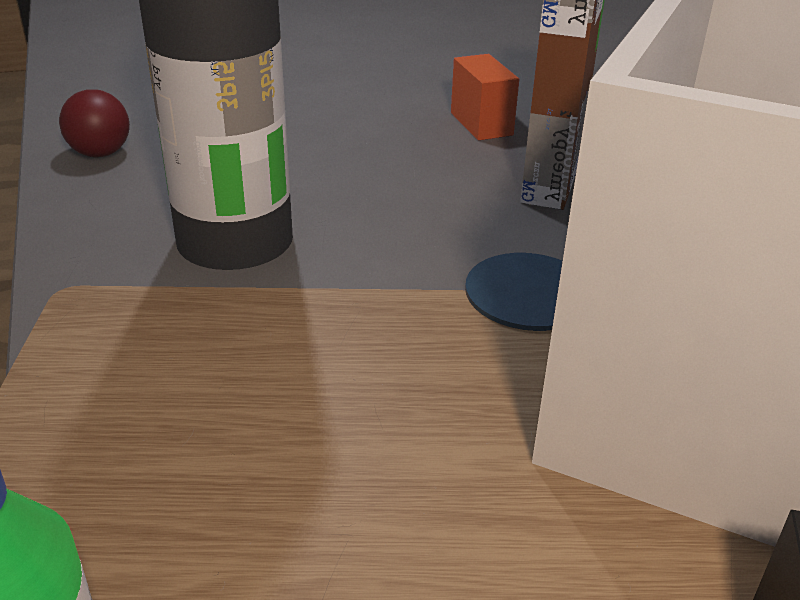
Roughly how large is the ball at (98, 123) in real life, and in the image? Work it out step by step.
Real span ≈ 5.7 cm
Opposite edges: (59, 123), (129, 123)
Span in the image = 129 − 59 = 70 px
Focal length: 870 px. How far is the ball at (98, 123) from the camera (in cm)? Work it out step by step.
Depth = focal length × real span / span in the image = 870 × 5.7 / 70 = 70.8 cm
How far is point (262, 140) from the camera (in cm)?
58.6
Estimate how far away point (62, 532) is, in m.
0.303
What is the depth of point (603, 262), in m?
0.394
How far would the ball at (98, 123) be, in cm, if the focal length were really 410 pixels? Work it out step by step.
Depth = focal length × real span / span in the image = 410 × 5.7 / 70 = 33.4 cm
